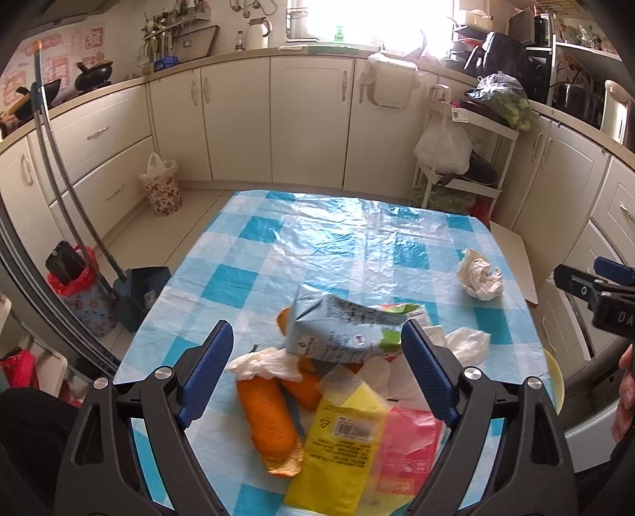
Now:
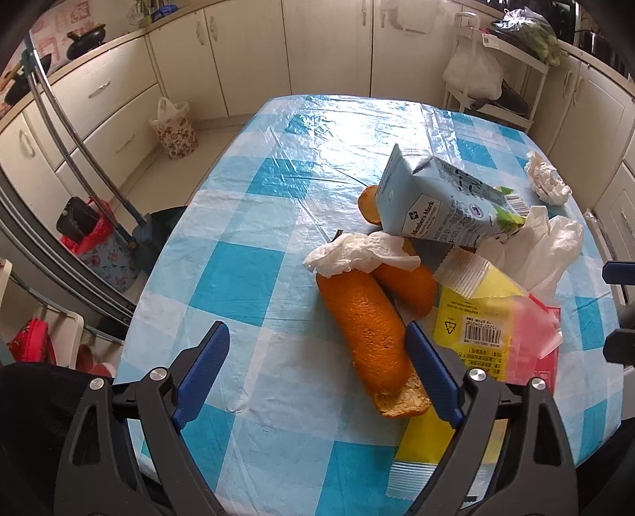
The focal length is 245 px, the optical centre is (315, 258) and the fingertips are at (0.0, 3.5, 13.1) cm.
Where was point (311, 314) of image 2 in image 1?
[234, 400]
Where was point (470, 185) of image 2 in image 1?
[362, 314]
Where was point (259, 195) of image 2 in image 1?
[209, 301]
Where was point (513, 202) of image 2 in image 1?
[418, 318]
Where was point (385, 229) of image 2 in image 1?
[287, 348]
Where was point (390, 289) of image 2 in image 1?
[288, 390]
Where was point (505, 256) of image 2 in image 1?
[391, 371]
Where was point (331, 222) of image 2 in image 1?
[258, 331]
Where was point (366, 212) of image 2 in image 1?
[282, 329]
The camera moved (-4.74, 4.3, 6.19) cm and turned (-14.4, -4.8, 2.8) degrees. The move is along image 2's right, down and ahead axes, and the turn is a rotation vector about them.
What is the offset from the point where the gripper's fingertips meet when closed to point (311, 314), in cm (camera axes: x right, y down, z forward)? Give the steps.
In image 1: (234, 400)
Lens distortion: too large to triangulate
Estimated depth ≈ 14.7 cm
Right of the camera ≈ -0.3 cm
Down from the camera ≈ 3.5 cm
Offset = (right, down, depth) - fingertips = (-0.3, 3.5, 14.7) - (0.0, 3.5, 13.1) = (-0.3, 0.0, 1.6) cm
Between the fingers? no
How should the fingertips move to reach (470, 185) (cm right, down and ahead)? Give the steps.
In image 1: (362, 314)
Lens distortion: too large to triangulate
Estimated depth ≈ 13.7 cm
Right of the camera ≈ 10.5 cm
Down from the camera ≈ -4.9 cm
Offset = (right, down, depth) - fingertips = (10.5, -4.9, 13.7) - (0.0, 3.5, 13.1) = (10.5, -8.4, 0.6) cm
Between the fingers? no
